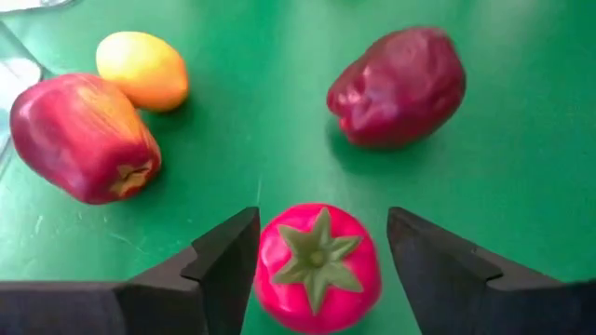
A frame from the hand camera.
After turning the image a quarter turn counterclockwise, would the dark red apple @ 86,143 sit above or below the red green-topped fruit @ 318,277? Below
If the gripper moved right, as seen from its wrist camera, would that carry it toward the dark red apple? No
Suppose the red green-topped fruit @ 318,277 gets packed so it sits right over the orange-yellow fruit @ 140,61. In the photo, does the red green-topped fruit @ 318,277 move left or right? Left
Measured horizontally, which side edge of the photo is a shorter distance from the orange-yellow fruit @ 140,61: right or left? Left
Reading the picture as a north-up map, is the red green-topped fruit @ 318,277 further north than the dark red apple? No
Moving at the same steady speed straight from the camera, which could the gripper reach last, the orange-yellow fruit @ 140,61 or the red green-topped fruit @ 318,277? The orange-yellow fruit
